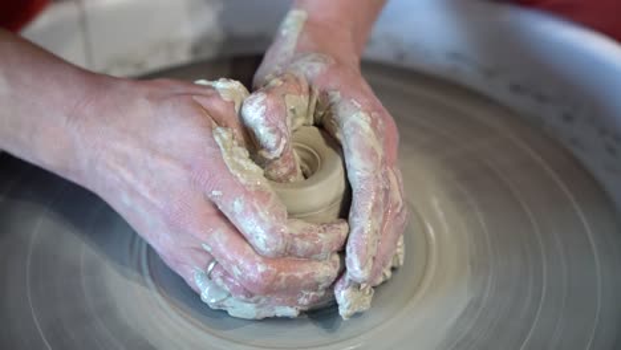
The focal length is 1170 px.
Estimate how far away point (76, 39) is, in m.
1.362
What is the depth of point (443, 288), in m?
1.028
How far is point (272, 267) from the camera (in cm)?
92.3
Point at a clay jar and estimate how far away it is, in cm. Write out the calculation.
Position in the image: (317, 179)
Opposite edges: (313, 126), (317, 222)
Size in pixels = √((317 - 313)² + (222 - 126)²) = 96 px
Physical size ≈ 8.0 cm
Distance from the camera = focal length · physical size / size in pixels = 1170 · 8.0 / 96 = 97.5 cm
